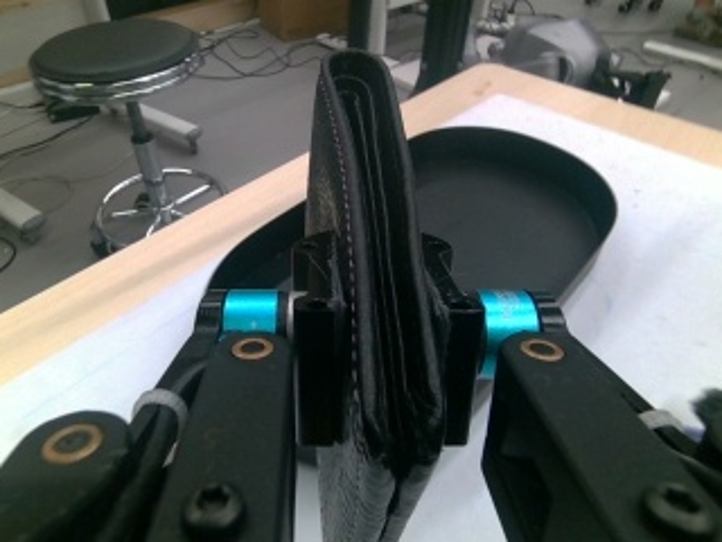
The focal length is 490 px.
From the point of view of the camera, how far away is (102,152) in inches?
61.27

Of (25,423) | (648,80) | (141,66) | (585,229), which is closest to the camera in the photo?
(25,423)

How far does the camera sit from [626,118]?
51.0 cm

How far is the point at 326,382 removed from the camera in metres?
0.086

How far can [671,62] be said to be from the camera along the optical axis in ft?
8.384

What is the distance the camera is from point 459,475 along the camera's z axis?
8.61 inches

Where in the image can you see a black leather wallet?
[373, 272]

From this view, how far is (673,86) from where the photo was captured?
91.40 inches

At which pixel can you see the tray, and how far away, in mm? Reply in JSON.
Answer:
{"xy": [524, 213], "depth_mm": 363}

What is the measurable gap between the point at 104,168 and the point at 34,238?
35.7 centimetres

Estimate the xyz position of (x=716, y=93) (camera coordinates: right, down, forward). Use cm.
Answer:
(156.8, -78.7, 227.8)

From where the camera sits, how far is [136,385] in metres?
0.240

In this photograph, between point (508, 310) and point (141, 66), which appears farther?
point (141, 66)

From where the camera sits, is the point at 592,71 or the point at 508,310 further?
the point at 592,71

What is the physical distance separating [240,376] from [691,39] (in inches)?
135.86

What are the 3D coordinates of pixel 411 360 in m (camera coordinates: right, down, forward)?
(0.008, 0.014, 0.078)

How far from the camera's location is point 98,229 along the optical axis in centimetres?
115.6

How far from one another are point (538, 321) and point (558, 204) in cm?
29.9

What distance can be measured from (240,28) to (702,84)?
2.250 metres
